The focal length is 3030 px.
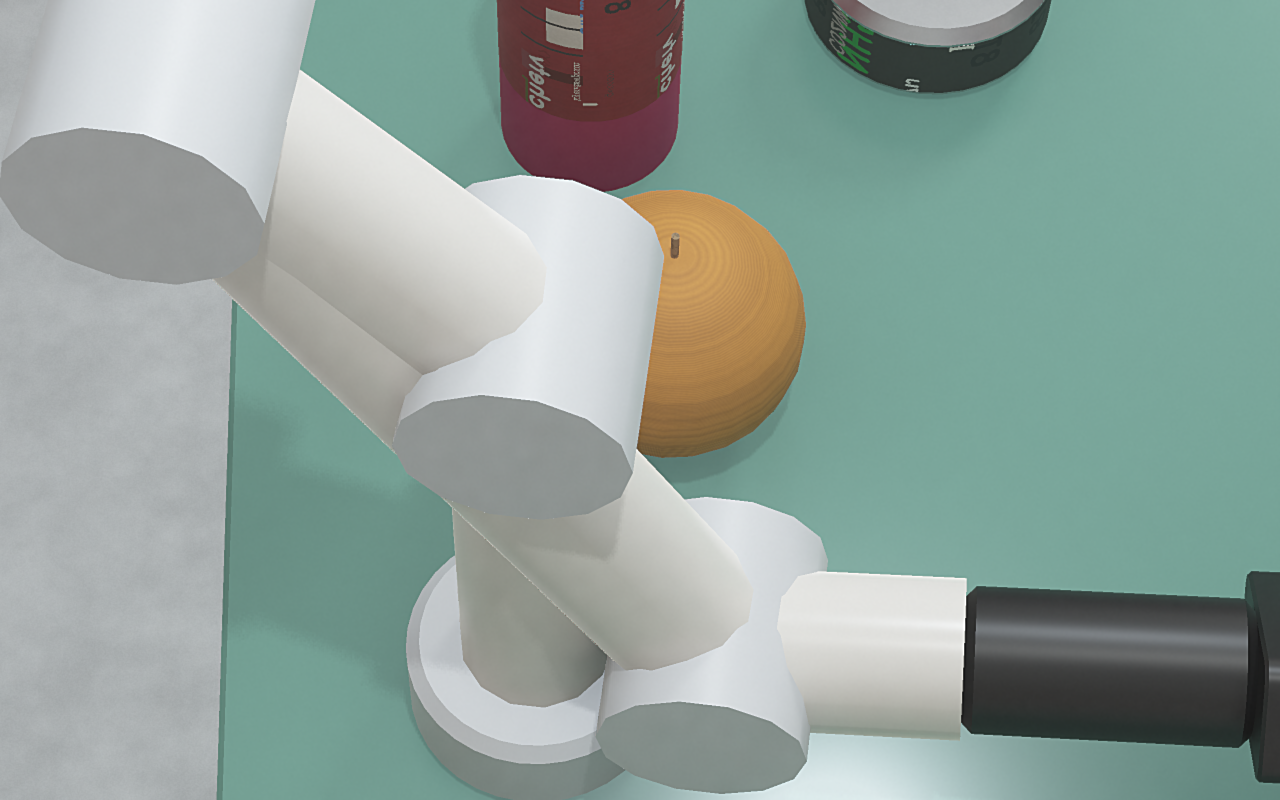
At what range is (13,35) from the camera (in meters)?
1.894

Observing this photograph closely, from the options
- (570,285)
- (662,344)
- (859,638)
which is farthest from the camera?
(662,344)

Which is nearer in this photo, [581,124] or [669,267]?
[669,267]

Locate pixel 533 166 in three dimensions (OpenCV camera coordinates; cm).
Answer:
(-3.5, -7.8, 100.8)

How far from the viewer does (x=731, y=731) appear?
2.706 ft

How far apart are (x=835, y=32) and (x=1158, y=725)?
302 mm

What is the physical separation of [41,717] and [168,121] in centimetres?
106.5

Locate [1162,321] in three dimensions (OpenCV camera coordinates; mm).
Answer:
(170, -26, 988)

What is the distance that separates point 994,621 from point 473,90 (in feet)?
0.996

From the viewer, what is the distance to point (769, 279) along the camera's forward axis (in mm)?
913

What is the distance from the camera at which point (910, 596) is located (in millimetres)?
834

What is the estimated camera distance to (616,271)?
2.414ft

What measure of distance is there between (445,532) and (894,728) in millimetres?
176

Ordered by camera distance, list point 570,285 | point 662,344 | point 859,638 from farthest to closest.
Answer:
point 662,344 > point 859,638 > point 570,285

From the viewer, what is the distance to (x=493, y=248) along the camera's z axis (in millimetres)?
714

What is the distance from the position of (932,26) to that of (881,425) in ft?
0.456

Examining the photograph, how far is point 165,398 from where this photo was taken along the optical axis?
1760 mm

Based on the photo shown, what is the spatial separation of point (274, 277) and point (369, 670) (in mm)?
251

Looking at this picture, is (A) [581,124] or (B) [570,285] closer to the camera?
(B) [570,285]

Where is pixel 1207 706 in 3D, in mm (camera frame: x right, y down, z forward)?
(154, 83, 820)

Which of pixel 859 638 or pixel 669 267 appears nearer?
pixel 859 638

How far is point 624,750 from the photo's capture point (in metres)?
0.844

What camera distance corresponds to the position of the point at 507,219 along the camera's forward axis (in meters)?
0.735
